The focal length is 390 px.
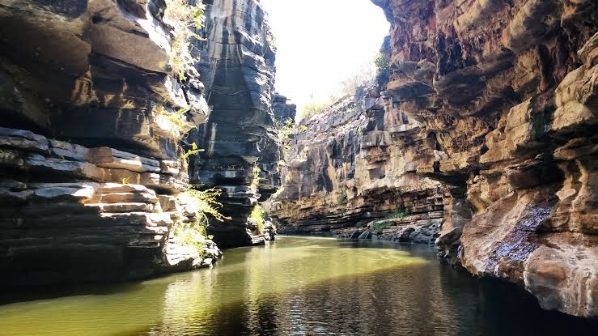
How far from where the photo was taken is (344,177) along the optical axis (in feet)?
153

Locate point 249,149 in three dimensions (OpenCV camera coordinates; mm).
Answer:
(-3656, -1378, 28891)

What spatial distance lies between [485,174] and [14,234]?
1436cm

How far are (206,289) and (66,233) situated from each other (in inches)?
160

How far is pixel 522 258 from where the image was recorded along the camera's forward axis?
903 centimetres

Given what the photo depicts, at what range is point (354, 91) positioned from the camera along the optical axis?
62688mm

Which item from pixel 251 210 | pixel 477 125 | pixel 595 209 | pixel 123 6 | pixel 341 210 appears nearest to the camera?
pixel 595 209

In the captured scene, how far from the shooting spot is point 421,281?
39.5 feet

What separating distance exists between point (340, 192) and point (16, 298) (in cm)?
3940

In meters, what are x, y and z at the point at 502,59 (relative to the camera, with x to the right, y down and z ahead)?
(6.71, -3.57, 12.84)

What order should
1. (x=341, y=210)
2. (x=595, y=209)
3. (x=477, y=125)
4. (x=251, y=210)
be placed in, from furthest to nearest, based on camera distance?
(x=341, y=210), (x=251, y=210), (x=477, y=125), (x=595, y=209)

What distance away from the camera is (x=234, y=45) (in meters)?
29.3

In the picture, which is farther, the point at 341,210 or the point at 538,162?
the point at 341,210

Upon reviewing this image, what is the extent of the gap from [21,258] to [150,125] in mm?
5880

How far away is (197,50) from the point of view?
27969mm

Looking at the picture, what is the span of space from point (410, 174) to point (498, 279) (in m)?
24.8

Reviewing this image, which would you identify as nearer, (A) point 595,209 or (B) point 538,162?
(A) point 595,209

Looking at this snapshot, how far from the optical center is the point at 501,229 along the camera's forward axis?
11.2 m

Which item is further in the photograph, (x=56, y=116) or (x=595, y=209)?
(x=56, y=116)

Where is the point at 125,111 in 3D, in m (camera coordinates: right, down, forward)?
(-6.10, -1.99, 13.73)

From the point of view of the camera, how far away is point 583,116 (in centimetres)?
736

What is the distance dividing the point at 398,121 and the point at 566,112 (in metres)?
27.0

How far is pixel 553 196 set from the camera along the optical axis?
996 centimetres
